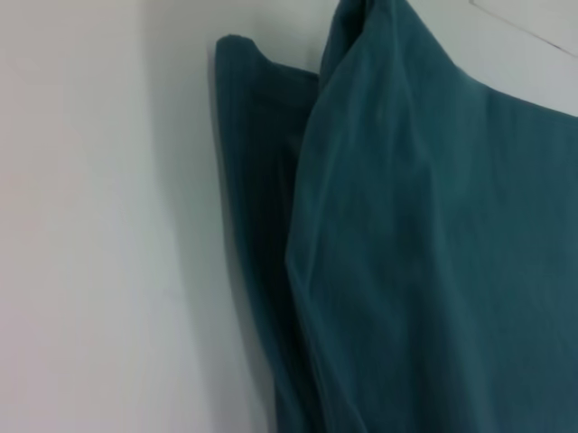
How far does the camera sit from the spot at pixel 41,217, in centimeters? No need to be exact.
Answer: Somewhere near 18 centimeters.
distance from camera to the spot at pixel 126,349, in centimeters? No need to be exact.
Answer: The spot at pixel 126,349 sits about 18 centimeters away.
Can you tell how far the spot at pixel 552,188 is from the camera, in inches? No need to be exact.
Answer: The spot at pixel 552,188 sits about 14 inches away.
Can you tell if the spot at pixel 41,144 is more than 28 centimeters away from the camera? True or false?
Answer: false
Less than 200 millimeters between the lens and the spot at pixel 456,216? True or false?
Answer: false
